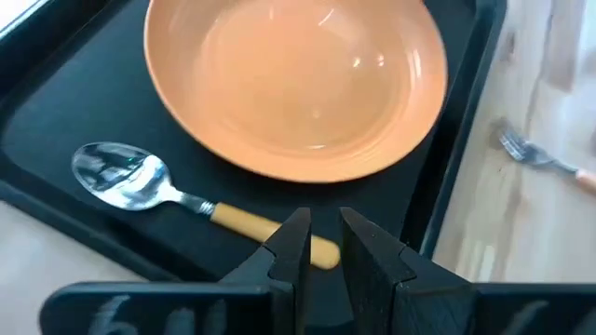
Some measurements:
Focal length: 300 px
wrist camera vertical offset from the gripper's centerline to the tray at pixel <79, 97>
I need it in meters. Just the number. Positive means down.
-0.029
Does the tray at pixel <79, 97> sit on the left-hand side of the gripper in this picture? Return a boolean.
true
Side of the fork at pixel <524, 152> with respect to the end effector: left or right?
right
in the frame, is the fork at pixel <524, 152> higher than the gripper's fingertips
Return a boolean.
true
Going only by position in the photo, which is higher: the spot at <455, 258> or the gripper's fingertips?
the gripper's fingertips
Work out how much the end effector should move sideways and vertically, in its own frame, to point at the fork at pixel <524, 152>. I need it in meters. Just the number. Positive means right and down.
(0.212, 0.029)
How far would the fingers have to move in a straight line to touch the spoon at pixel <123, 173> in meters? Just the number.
0.165
